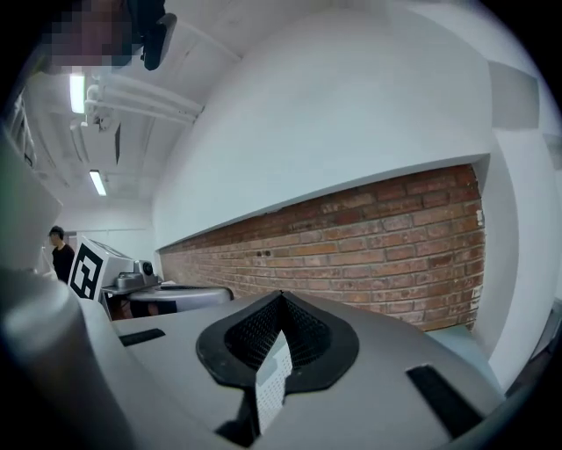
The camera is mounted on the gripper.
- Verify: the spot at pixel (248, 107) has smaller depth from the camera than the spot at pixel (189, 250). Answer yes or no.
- Yes.
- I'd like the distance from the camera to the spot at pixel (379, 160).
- 331 mm.
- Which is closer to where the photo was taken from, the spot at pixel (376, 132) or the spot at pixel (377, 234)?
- The spot at pixel (376, 132).
